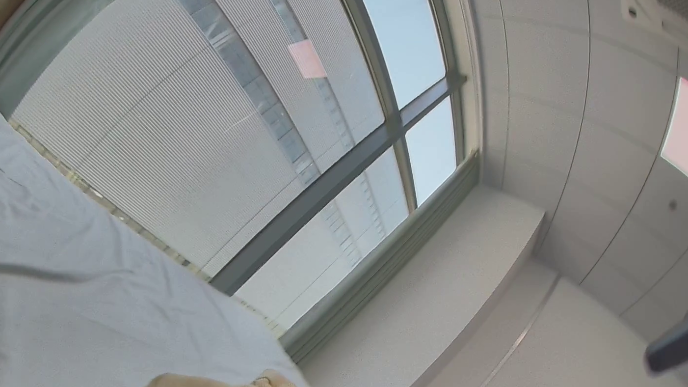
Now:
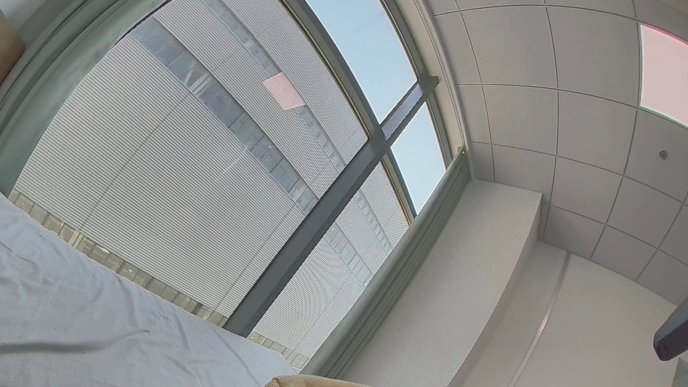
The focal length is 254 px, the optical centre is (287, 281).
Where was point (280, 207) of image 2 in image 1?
[282, 176]
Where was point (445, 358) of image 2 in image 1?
[420, 351]
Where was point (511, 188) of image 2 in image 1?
[516, 200]
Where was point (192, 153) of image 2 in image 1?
[202, 105]
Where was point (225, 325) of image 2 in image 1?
[211, 282]
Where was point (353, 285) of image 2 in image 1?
[342, 265]
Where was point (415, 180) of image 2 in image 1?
[421, 173]
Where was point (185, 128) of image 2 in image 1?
[199, 79]
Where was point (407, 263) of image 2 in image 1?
[398, 253]
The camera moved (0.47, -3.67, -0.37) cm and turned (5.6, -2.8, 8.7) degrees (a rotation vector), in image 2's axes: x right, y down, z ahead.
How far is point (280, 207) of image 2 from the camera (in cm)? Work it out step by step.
Same point in image 1: (282, 176)
Lens distortion: small
With the camera's turn undone = (282, 176) rotated by (-5.6, 2.8, -8.7) degrees = (281, 205)
Disparity in y = 205 − 207 = -2 px, too small to triangulate
Depth ≈ 148.6 cm
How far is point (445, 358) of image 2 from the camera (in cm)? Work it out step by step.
Same point in image 1: (420, 351)
Lens distortion: too large to triangulate
Depth ≈ 172.2 cm
